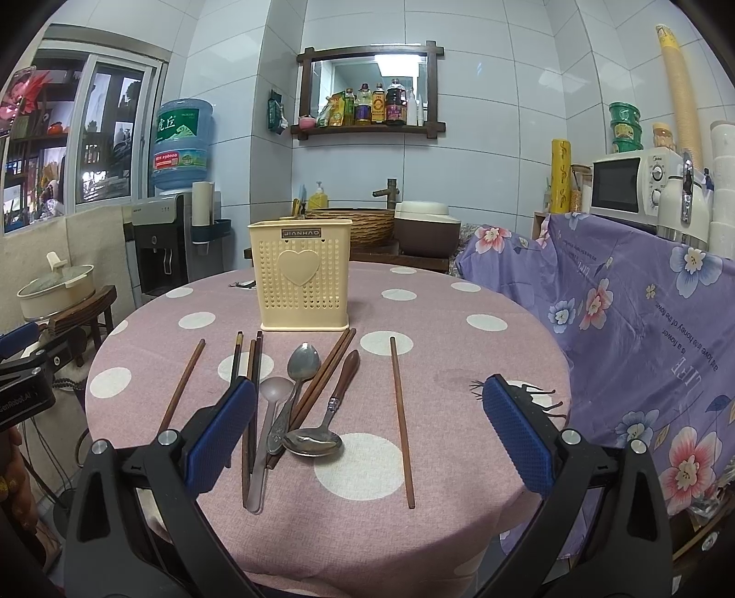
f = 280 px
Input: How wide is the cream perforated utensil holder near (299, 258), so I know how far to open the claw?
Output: 131 millimetres
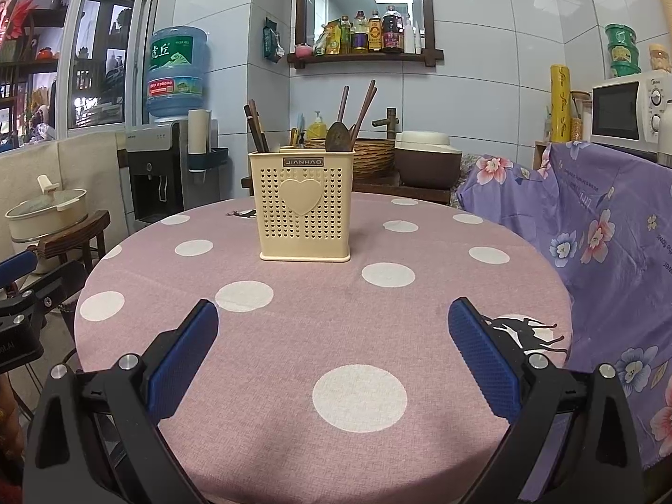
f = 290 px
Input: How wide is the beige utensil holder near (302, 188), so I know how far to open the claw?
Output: 131 millimetres
